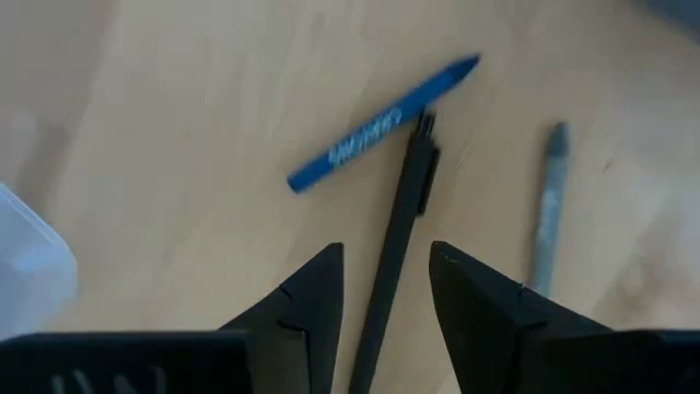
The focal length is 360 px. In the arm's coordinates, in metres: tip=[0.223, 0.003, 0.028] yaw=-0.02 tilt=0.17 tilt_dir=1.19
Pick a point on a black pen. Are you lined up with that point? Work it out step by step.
Black pen: pixel (404, 219)
Going straight down, the gripper lands at: (371, 228)
Gap right in the image ~ 0.013 m
Gap up in the image ~ 0.004 m
Image right, in the arm's axes = (cos(yaw), sin(yaw)) = (cos(-0.02), sin(-0.02)) = (1.000, -0.020)
Image up, in the arm's axes = (-sin(yaw), cos(yaw)) = (0.020, 1.000)
Move = gap right * image right + gap up * image up = 0.013 * (1.000, -0.020) + 0.004 * (0.020, 1.000) = (0.013, 0.004) m
Target = tip + move = (0.223, 0.003) + (0.013, 0.004) = (0.236, 0.007) m
Length of the move = sqrt(0.013**2 + 0.004**2) = 0.014 m
Lined up (within 0.02 m)? 0.014 < 0.02, so yes
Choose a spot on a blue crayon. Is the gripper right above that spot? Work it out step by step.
Blue crayon: pixel (382, 125)
Going straight down, the gripper lands at: (371, 228)
Gap right in the image ~ 0.003 m
Gap up in the image ~ 0.042 m
Image right, in the arm's axes = (cos(yaw), sin(yaw)) = (cos(-0.02), sin(-0.02)) = (1.000, -0.020)
Image up, in the arm's axes = (-sin(yaw), cos(yaw)) = (0.020, 1.000)
Move = gap right * image right + gap up * image up = 0.003 * (1.000, -0.020) + 0.042 * (0.020, 1.000) = (0.004, 0.042) m
Target = tip + move = (0.223, 0.003) + (0.004, 0.042) = (0.227, 0.045) m
Length of the move = sqrt(0.004**2 + 0.042**2) = 0.042 m
Lined up (within 0.02 m)? 0.042 >= 0.02, so no
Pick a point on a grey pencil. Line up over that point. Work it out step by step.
Grey pencil: pixel (551, 208)
Going straight down, the gripper lands at: (371, 228)
Gap right in the image ~ 0.077 m
Gap up in the image ~ 0.008 m
Image right, in the arm's axes = (cos(yaw), sin(yaw)) = (cos(-0.02), sin(-0.02)) = (1.000, -0.020)
Image up, in the arm's axes = (-sin(yaw), cos(yaw)) = (0.020, 1.000)
Move = gap right * image right + gap up * image up = 0.077 * (1.000, -0.020) + 0.008 * (0.020, 1.000) = (0.077, 0.006) m
Target = tip + move = (0.223, 0.003) + (0.077, 0.006) = (0.300, 0.009) m
Length of the move = sqrt(0.077**2 + 0.006**2) = 0.077 m
Lined up already (within 0.02 m)? 0.077 >= 0.02, so no
